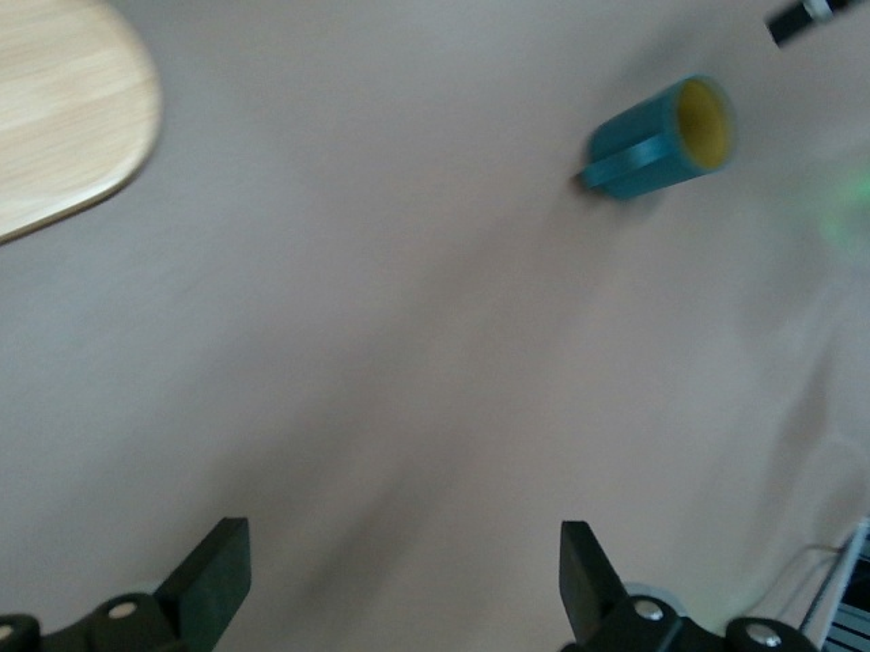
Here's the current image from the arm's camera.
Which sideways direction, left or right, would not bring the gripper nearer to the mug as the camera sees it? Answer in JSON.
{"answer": "left"}
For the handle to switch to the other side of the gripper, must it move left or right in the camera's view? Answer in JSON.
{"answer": "left"}
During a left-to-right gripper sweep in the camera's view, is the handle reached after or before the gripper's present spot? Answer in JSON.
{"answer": "after"}
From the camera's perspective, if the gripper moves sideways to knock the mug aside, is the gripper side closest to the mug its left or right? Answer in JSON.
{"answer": "right"}
